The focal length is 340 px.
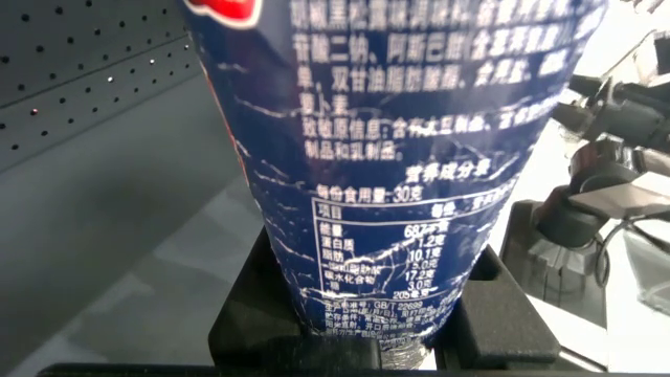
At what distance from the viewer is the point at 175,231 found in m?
0.30

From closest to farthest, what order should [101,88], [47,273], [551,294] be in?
[47,273] → [101,88] → [551,294]

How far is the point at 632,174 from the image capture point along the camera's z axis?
0.38m

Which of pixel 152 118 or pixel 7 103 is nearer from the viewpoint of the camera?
pixel 7 103

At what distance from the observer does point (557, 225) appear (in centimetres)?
46.4

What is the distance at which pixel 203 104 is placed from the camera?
1.372ft

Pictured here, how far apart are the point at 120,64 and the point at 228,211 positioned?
0.625 ft

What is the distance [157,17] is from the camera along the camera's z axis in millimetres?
356

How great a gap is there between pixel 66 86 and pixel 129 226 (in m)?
0.15

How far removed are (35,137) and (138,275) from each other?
17.4 centimetres

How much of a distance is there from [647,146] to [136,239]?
536 millimetres

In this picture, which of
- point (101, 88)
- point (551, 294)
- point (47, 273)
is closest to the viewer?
point (47, 273)

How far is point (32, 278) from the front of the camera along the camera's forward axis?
0.816ft

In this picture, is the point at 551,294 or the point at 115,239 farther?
the point at 551,294

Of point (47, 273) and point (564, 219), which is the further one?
point (564, 219)

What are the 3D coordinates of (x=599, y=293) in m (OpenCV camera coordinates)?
(0.336, 0.126, 0.434)

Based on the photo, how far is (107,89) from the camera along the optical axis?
1.144 feet

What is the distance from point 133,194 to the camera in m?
0.32

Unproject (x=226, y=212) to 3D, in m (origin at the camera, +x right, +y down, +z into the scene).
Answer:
(-0.104, 0.017, 0.327)

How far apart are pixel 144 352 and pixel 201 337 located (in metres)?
0.04

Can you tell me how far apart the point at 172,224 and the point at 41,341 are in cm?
11.7

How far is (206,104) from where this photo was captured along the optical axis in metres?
0.42

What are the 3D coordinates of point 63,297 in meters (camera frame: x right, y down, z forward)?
(-0.196, 0.074, 0.243)
